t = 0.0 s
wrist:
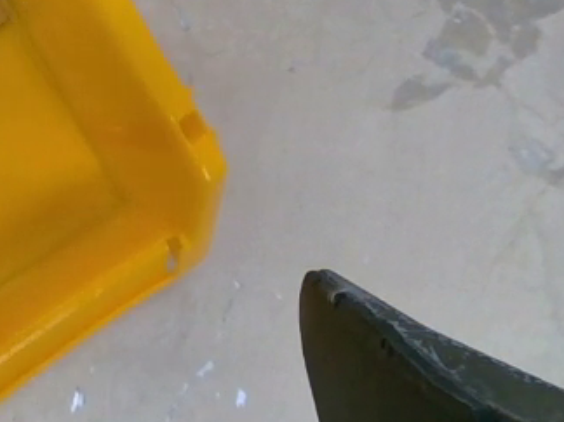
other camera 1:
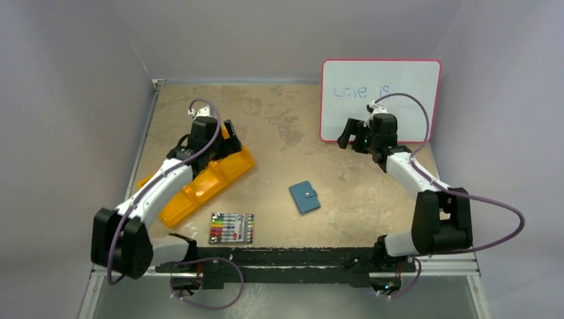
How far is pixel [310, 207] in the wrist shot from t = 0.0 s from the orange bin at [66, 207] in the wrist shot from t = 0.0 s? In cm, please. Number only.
10.7
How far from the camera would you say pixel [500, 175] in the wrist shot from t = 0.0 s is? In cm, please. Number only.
37.9
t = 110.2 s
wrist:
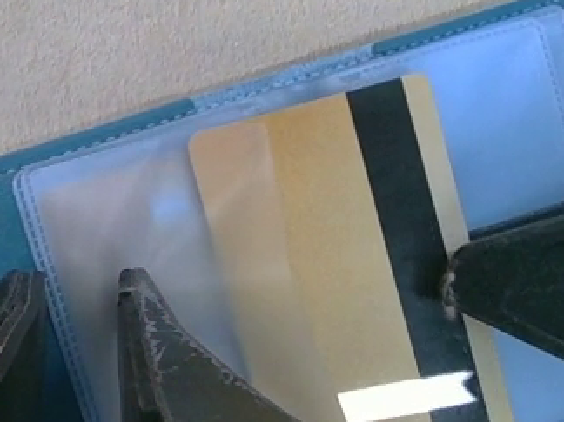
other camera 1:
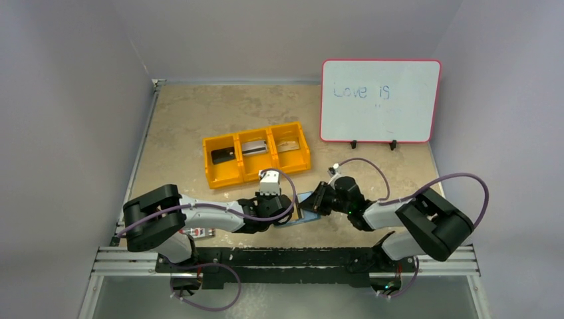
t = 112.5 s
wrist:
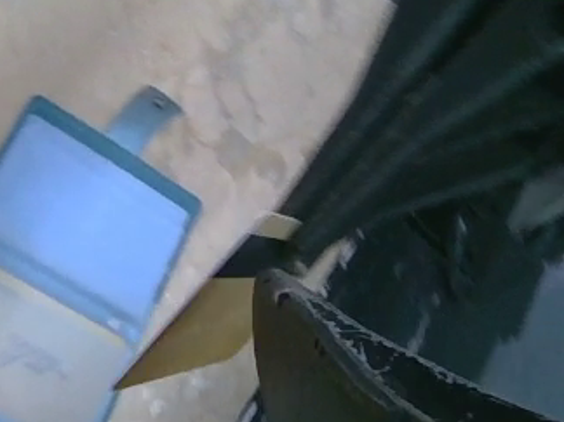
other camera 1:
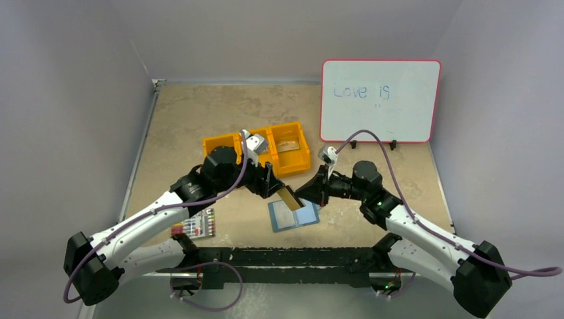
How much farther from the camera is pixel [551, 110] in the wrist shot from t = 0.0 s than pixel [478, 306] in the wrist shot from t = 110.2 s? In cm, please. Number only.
22.9
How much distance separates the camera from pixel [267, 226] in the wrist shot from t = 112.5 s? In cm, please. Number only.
18.5
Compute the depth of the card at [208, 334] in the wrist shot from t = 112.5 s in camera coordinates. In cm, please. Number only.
18.3
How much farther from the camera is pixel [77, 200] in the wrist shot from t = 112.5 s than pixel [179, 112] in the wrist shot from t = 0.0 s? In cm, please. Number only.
14.2
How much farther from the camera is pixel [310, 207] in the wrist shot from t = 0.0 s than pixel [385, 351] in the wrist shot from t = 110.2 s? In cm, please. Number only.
15.3
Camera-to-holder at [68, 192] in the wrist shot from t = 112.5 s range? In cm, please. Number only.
34.3
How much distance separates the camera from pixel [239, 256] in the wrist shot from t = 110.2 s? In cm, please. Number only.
15.9
